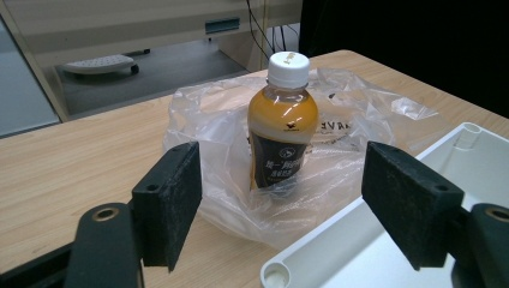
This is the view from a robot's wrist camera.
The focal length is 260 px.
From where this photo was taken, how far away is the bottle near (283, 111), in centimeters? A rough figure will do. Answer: ~19 cm
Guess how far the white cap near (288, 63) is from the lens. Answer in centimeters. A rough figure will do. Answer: ~18 cm
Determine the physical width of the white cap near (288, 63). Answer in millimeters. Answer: ~28 mm
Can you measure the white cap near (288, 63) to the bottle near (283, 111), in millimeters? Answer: ~34 mm
